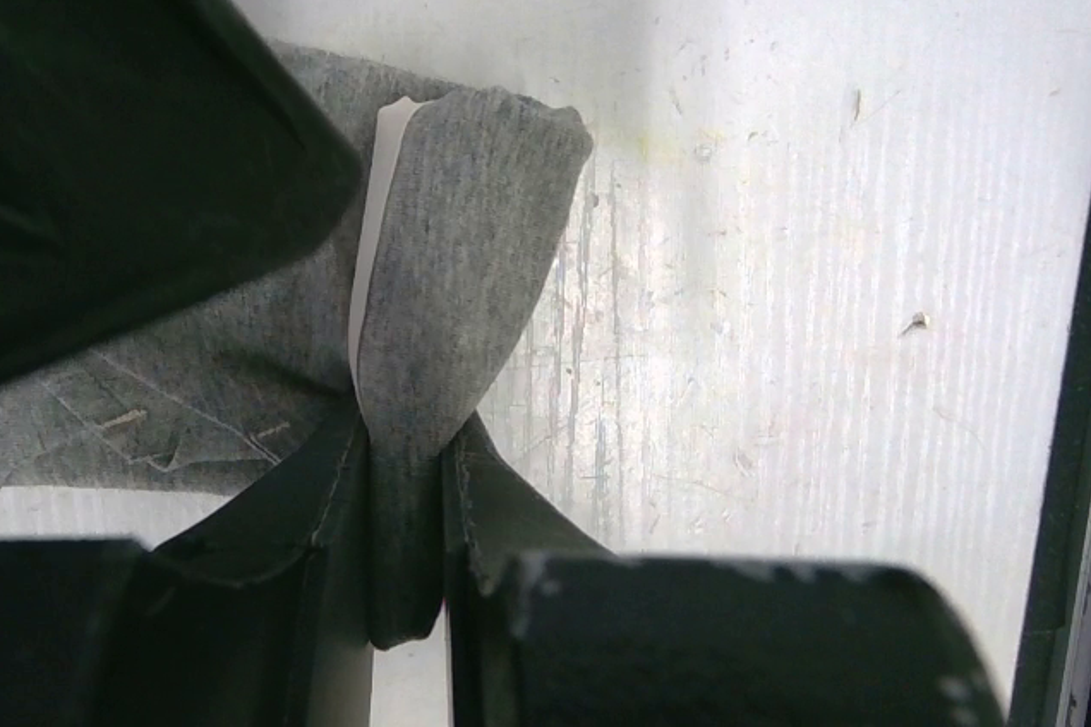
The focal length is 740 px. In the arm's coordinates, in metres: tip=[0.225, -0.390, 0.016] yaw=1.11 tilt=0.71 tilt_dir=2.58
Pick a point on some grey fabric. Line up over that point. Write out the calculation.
Grey fabric: pixel (172, 410)
Going straight down, the gripper lands at: (412, 409)
Offset right in the image ≈ -0.049 m
Offset up in the image ≈ -0.001 m
Image right, in the arm's axes = (cos(yaw), sin(yaw)) = (cos(1.11), sin(1.11)) = (0.445, 0.896)
Image up, in the arm's axes = (-sin(yaw), cos(yaw)) = (-0.896, 0.445)
Move = offset right · image right + offset up · image up = -0.049 · (0.445, 0.896) + (-0.001) · (-0.896, 0.445) = (-0.021, -0.044) m
Goal = tip + move = (0.225, -0.390) + (-0.021, -0.044) = (0.204, -0.434) m
Length of the move = √((-0.021)² + (-0.044)²) = 0.049 m
Lined up to begin with (within 0.02 m)? 0.049 ≥ 0.02, so no
